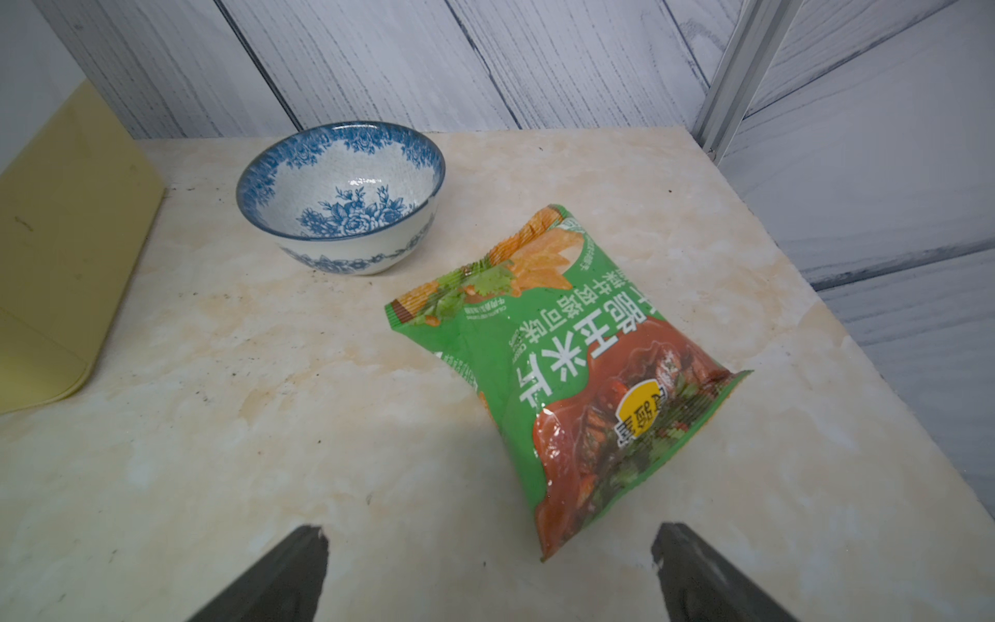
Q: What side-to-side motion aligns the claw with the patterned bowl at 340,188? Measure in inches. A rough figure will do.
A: 4 to the left
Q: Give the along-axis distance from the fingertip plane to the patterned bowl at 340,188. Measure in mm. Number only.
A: 201
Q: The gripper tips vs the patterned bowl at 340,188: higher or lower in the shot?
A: lower
